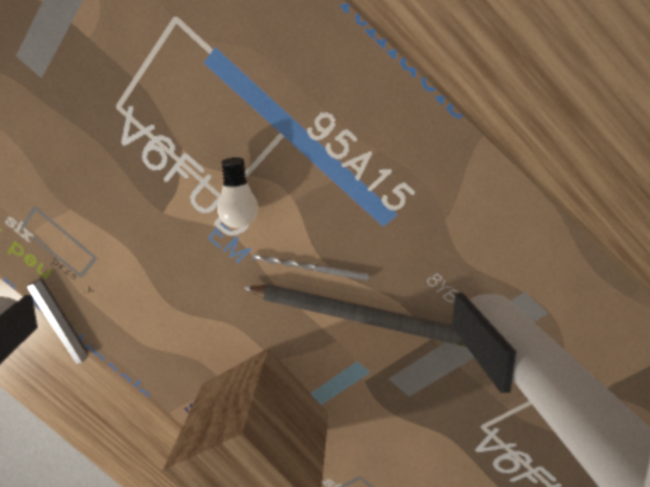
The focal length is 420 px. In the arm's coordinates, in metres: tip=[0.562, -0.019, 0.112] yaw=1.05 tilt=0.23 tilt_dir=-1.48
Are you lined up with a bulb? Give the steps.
Bulb: pixel (236, 195)
Where the gripper would land: (304, 167)
Error right in the image ≈ -0.031 m
Error up in the image ≈ -0.011 m
Image right, in the arm's axes = (cos(yaw), sin(yaw)) = (cos(1.05), sin(1.05)) = (0.498, 0.867)
Image up, in the arm's axes = (-sin(yaw), cos(yaw)) = (-0.867, 0.498)
Move = error right * image right + error up * image up = -0.031 * (0.498, 0.867) + (-0.011) * (-0.867, 0.498) = (-0.006, -0.032) m
New position = tip + move = (0.562, -0.019) + (-0.006, -0.032) = (0.556, -0.051) m
Length of the move = sqrt((-0.006)^2 + (-0.032)^2) = 0.033 m
Lined up (within 0.02 m)? 0.033 >= 0.02, so no
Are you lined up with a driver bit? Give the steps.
Driver bit: pixel (58, 320)
Where the gripper would land: (304, 167)
Error right in the image ≈ -0.160 m
Error up in the image ≈ -0.110 m
Image right, in the arm's axes = (cos(yaw), sin(yaw)) = (cos(1.05), sin(1.05)) = (0.498, 0.867)
Image up, in the arm's axes = (-sin(yaw), cos(yaw)) = (-0.867, 0.498)
Move = error right * image right + error up * image up = -0.160 * (0.498, 0.867) + (-0.110) * (-0.867, 0.498) = (0.016, -0.194) m
New position = tip + move = (0.562, -0.019) + (0.016, -0.194) = (0.578, -0.213) m
Length of the move = sqrt(0.016^2 + (-0.194)^2) = 0.195 m
Lined up (within 0.02 m)? 0.195 >= 0.02, so no
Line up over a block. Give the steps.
Block: pixel (253, 448)
Where the gripper would land: (304, 167)
Error right in the image ≈ -0.015 m
Error up in the image ≈ -0.124 m
Image right, in the arm's axes = (cos(yaw), sin(yaw)) = (cos(1.05), sin(1.05)) = (0.498, 0.867)
Image up, in the arm's axes = (-sin(yaw), cos(yaw)) = (-0.867, 0.498)
Move = error right * image right + error up * image up = -0.015 * (0.498, 0.867) + (-0.124) * (-0.867, 0.498) = (0.100, -0.075) m
New position = tip + move = (0.562, -0.019) + (0.100, -0.075) = (0.662, -0.094) m
Length of the move = sqrt(0.100^2 + (-0.075)^2) = 0.125 m
Lined up before the move (within 0.02 m)? 0.125 >= 0.02, so no
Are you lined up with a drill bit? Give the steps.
Drill bit: pixel (315, 267)
Where the gripper would land: (304, 167)
Error right in the image ≈ 0.007 m
Error up in the image ≈ -0.055 m
Image right, in the arm's axes = (cos(yaw), sin(yaw)) = (cos(1.05), sin(1.05)) = (0.498, 0.867)
Image up, in the arm's axes = (-sin(yaw), cos(yaw)) = (-0.867, 0.498)
Move = error right * image right + error up * image up = 0.007 * (0.498, 0.867) + (-0.055) * (-0.867, 0.498) = (0.051, -0.021) m
New position = tip + move = (0.562, -0.019) + (0.051, -0.021) = (0.613, -0.040) m
Length of the move = sqrt(0.051^2 + (-0.021)^2) = 0.055 m
Lined up (within 0.02 m)? 0.055 >= 0.02, so no
